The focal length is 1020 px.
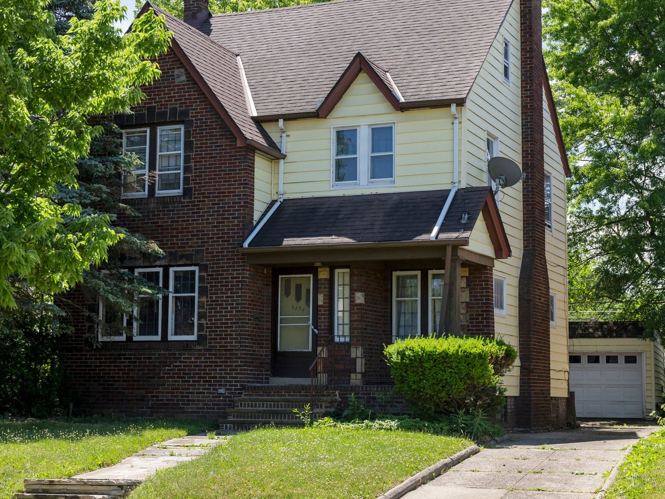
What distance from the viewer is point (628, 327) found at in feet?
98.5

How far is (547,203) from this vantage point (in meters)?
24.8

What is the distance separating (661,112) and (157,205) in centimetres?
1440

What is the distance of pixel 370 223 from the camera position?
1931 cm

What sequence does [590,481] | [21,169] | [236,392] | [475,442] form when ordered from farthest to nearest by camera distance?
[236,392] > [475,442] > [590,481] > [21,169]

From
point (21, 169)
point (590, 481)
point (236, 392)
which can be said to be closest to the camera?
point (21, 169)

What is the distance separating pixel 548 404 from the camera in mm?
22798

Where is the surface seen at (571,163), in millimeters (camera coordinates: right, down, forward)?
(7608, -2744, 32462)

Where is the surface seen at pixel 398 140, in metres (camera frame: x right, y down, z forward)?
(1.32, -2.18, 20.43)

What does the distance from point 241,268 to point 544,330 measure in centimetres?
742

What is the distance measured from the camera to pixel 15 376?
19.8m

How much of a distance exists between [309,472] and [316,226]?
7877 millimetres

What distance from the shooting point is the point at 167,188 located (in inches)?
825

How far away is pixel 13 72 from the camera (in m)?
9.44

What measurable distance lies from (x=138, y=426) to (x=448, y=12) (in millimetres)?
11665

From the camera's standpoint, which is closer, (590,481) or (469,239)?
(590,481)

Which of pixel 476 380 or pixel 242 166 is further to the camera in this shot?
pixel 242 166

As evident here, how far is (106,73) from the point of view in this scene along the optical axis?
11.0 metres

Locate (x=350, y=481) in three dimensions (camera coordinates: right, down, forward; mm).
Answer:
(215, 2754, 12156)

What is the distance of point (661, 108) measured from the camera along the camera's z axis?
28.4 m

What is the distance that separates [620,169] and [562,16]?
567 centimetres

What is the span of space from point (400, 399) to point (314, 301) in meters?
3.36

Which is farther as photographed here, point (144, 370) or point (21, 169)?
point (144, 370)
